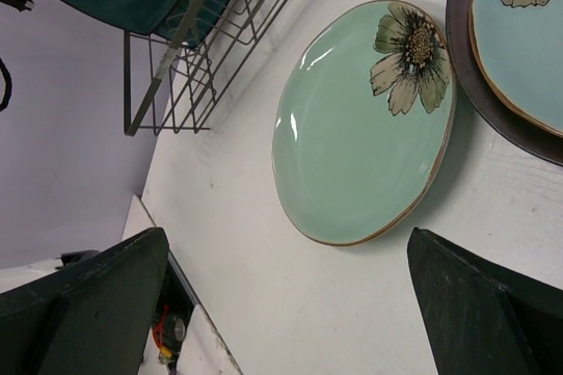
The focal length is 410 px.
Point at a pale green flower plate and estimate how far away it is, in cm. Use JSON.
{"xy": [545, 33], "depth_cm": 21.1}
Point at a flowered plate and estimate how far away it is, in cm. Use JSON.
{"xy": [366, 111], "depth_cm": 33.5}
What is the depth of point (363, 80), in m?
0.34
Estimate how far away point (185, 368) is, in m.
0.53
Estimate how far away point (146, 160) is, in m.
0.83
